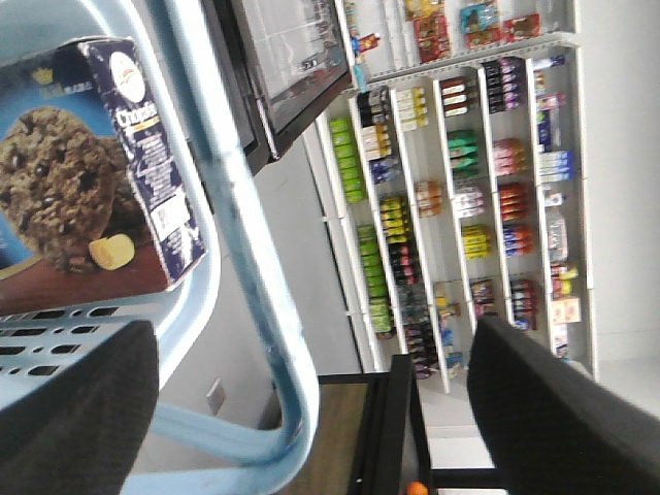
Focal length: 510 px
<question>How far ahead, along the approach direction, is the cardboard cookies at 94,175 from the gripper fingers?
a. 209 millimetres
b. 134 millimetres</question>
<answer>b.</answer>
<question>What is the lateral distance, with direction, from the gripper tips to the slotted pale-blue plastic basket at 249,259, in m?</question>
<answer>left 0.019 metres</answer>
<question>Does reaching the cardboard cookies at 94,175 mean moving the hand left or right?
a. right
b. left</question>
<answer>b.</answer>
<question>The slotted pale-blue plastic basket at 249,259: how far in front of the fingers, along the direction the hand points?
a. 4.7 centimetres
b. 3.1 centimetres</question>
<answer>b.</answer>
